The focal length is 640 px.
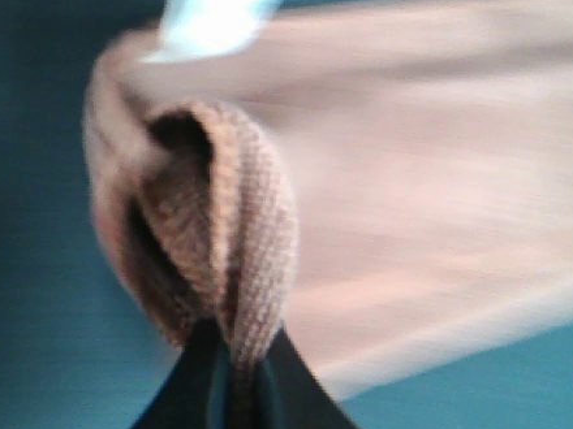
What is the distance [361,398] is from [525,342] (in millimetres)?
94

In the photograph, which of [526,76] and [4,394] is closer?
[4,394]

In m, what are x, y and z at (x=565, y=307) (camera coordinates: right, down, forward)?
(0.132, 0.044, 0.320)

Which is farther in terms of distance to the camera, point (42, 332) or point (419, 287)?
point (419, 287)

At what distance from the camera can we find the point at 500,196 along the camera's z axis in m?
0.270

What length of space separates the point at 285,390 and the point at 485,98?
19.4 centimetres

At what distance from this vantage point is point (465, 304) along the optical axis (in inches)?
11.01

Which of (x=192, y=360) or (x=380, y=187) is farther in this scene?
(x=380, y=187)

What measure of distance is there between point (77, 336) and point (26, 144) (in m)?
0.067

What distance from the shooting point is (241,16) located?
219 mm

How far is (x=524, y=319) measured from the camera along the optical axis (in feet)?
1.012

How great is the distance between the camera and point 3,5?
0.186 metres

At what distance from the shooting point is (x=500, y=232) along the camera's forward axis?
0.903ft

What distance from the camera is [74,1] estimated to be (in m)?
0.196

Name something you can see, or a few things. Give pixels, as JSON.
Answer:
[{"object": "towel", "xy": [227, 241]}]

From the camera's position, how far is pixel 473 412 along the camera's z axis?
310mm

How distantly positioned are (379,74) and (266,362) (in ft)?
0.524

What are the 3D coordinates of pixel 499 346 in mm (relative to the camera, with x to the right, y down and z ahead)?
(98, 61, 311)
